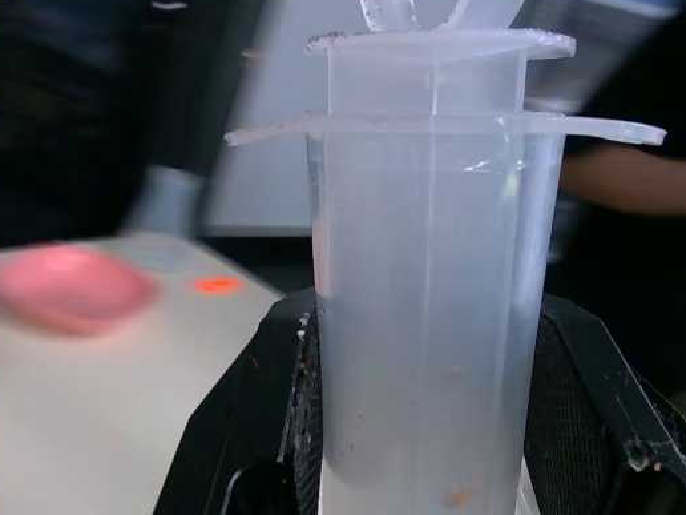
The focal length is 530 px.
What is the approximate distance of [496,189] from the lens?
0.229 feet

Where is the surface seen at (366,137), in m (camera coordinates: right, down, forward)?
(0.003, -0.016, 0.071)

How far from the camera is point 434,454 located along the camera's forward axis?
3.17 inches

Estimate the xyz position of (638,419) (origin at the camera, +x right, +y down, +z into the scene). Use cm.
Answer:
(3.5, 1.9, 6.0)

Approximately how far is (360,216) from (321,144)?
12 mm

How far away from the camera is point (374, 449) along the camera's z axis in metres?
0.08

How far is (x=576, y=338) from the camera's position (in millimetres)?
75

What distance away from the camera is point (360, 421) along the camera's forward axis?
8.3 cm

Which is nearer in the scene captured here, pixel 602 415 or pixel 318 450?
pixel 602 415

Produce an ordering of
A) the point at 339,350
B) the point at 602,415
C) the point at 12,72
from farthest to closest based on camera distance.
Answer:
the point at 12,72 > the point at 339,350 > the point at 602,415

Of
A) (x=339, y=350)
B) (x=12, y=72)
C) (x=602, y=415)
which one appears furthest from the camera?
(x=12, y=72)

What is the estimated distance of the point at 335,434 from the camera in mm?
87

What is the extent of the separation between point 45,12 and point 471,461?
1119mm

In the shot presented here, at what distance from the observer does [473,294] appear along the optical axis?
0.240ft

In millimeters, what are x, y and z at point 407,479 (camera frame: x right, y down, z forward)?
(10, 36, 83)

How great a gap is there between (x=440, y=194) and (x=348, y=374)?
0.03 m

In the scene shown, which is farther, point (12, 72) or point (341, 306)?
point (12, 72)

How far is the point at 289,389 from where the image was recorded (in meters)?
0.07

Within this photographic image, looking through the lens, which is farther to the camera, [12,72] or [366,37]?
[12,72]

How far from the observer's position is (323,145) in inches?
2.99

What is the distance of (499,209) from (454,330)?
1.8 centimetres
